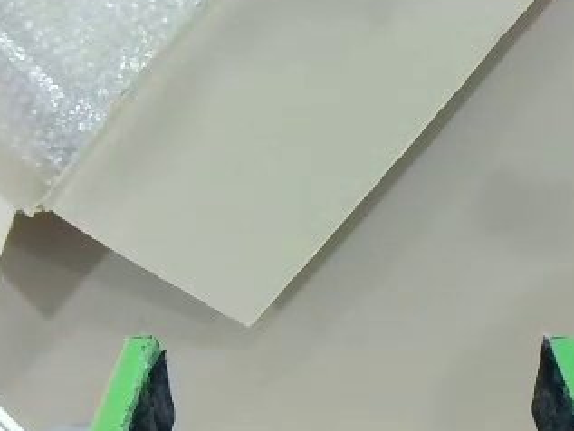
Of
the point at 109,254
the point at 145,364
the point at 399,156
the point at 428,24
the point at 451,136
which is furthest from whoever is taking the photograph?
the point at 109,254

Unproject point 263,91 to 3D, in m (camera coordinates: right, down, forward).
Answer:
(-0.011, -0.056, 0.296)

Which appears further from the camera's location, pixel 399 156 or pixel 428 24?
pixel 399 156

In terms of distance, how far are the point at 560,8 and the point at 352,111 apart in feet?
0.493

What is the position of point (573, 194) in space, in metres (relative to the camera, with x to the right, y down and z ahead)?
(0.164, -0.011, 0.351)

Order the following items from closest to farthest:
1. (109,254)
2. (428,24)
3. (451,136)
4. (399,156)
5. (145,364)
1. (145,364)
2. (428,24)
3. (399,156)
4. (451,136)
5. (109,254)

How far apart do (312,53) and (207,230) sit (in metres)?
0.098

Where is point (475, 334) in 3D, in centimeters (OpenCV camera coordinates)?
(10.7, 6.9, 36.2)

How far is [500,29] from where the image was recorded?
321 millimetres

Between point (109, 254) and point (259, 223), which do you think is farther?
point (109, 254)

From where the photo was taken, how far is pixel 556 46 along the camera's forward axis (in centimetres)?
34.9

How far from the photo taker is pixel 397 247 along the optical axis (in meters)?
0.366

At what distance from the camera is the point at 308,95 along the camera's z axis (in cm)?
30.4

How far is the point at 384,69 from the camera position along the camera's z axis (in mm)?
310

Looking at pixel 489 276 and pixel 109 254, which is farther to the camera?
pixel 109 254

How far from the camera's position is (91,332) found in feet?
1.286

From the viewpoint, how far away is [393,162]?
1.096ft

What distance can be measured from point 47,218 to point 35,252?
24 mm

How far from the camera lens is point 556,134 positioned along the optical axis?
13.82 inches

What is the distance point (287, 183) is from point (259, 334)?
10.3cm

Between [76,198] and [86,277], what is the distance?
0.117 m

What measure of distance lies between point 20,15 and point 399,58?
0.796 feet

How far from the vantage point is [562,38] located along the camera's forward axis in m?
0.348
